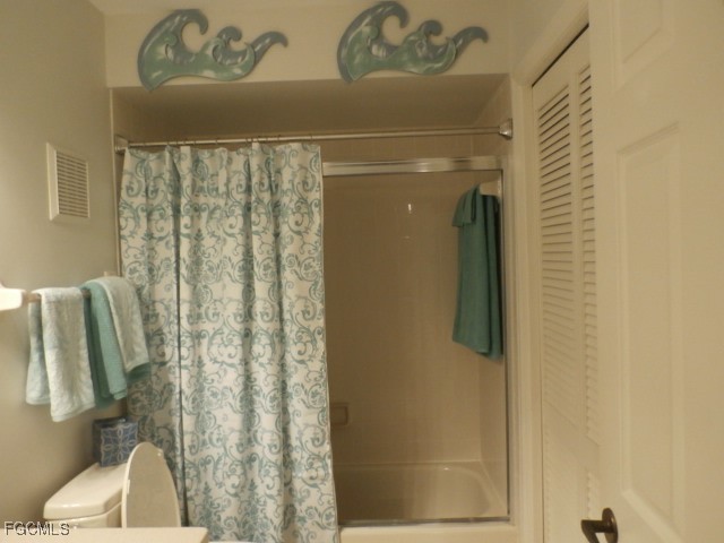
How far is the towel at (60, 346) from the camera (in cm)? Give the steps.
Edges: (47, 287), (63, 421)
True size ≈ 39.1 cm
Size in the image = √((63 − 47)² + (421 − 287)²) = 135 px
Focal length ≈ 520 px
Distance from the camera = focal length × true size / size in the image = 520 × 39.1 / 135 = 150.6 cm
